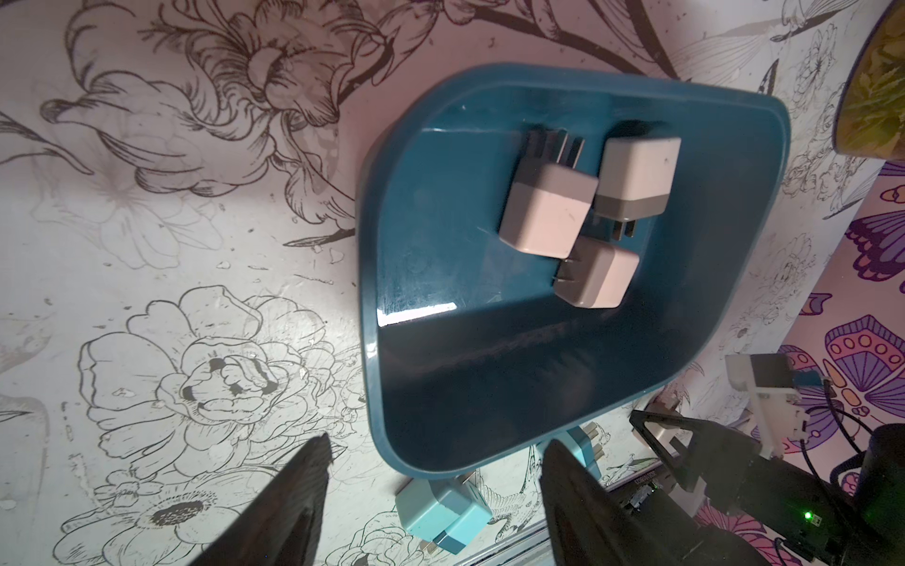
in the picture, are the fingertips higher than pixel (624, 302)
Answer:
no
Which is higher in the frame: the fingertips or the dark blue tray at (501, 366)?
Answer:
the dark blue tray at (501, 366)
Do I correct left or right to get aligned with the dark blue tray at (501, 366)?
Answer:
right
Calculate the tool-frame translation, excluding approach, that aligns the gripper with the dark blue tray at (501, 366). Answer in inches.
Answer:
right: 1.7, down: 2.3
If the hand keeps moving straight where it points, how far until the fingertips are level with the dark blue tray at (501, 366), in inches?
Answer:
4.1
